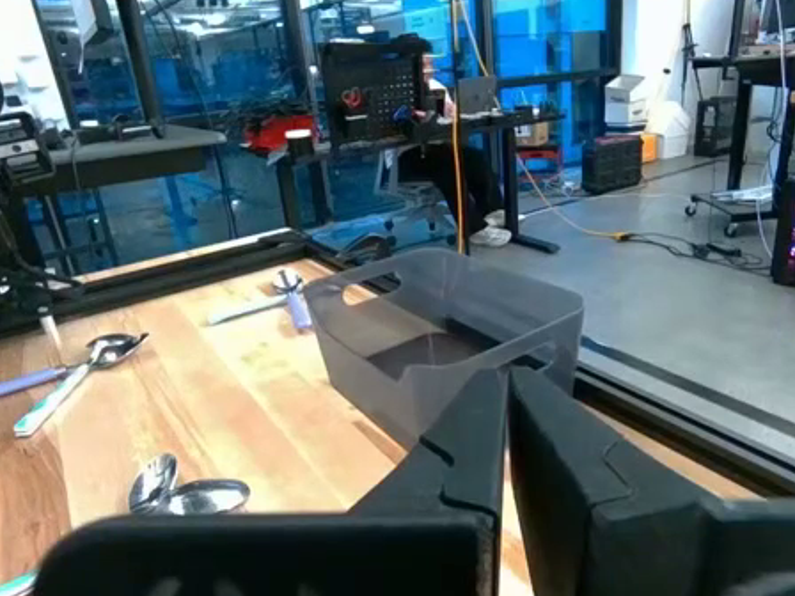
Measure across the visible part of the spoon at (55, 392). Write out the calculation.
Physical size ≈ 13.3 cm
Edges: (15, 425), (127, 335)
Apparent size = √((127 − 15)² + (425 − 335)²) = 144 px
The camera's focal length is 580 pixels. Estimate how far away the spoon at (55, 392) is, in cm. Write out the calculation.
Depth = focal length × physical size / apparent size = 580 × 13.3 / 144 = 53.6 cm
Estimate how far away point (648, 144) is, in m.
5.294
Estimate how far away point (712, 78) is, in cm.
551.0
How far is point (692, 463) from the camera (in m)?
0.357
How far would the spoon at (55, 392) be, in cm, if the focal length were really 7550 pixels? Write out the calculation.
Depth = focal length × physical size / apparent size = 7550 × 13.3 / 144 = 697.3 cm
